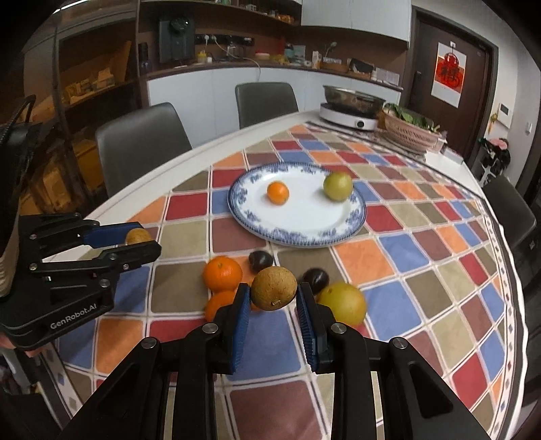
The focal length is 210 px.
Q: Need depth of the spot at pixel x=419, y=253 from the camera.
a) 861 millimeters
b) 473 millimeters
c) 260 millimeters
d) 143 millimeters
A: c
Q: What depth would a depth sensor at the camera report for the spot at pixel x=138, y=217?
a) 148 millimeters
b) 288 millimeters
A: b
Q: Depth of the spot at pixel x=184, y=247 from the viewer?
a) 147 millimeters
b) 252 millimeters
A: b
Q: Depth estimate for the spot at pixel x=194, y=123, please.
a) 930 millimeters
b) 457 millimeters
A: a
Q: Next, the distance between the spot at pixel x=138, y=217 and the spot at pixel x=398, y=212.
a) 205 millimeters
b) 449 millimeters
c) 983 millimeters
d) 2151 millimeters
A: b
